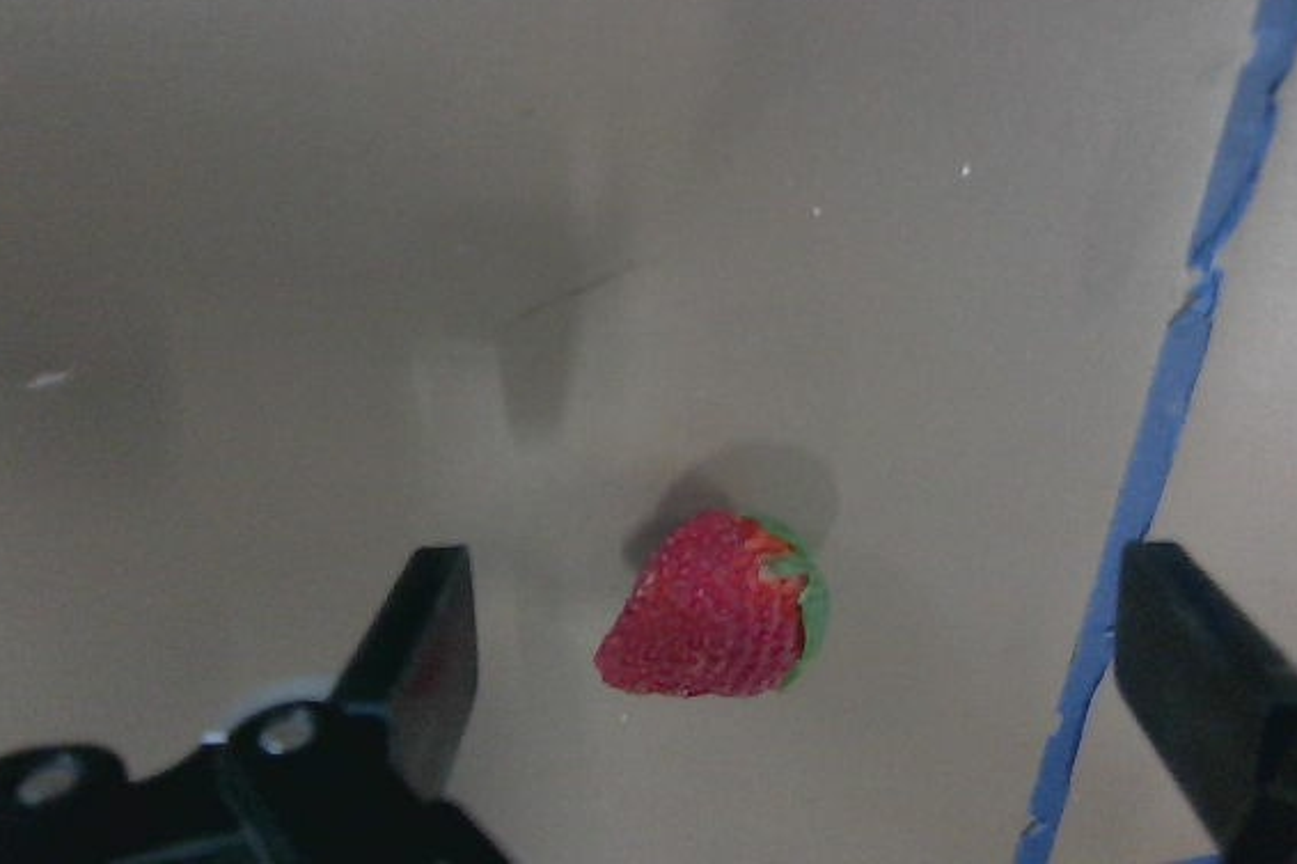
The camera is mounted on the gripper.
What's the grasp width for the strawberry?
2.9 centimetres
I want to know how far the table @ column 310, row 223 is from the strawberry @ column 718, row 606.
8.4 centimetres
